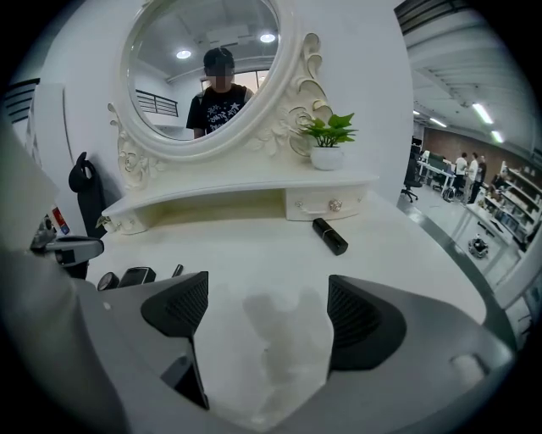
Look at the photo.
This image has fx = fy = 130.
Tell me how far into the scene the spot at (x=302, y=209) sits, measured from the camera. Roughly is fine. 234 millimeters
Can you tell me whether the spot at (x=186, y=178) or the spot at (x=348, y=250) is closer to the camera? The spot at (x=348, y=250)
Which is closest to the camera between the spot at (x=224, y=191) and the spot at (x=156, y=185)? The spot at (x=224, y=191)
the depth at the spot at (x=322, y=226)? Roughly is fine. 203 millimeters
Work out how far the spot at (x=255, y=215) is from the spot at (x=322, y=226). Roughly is fine. 147 millimeters
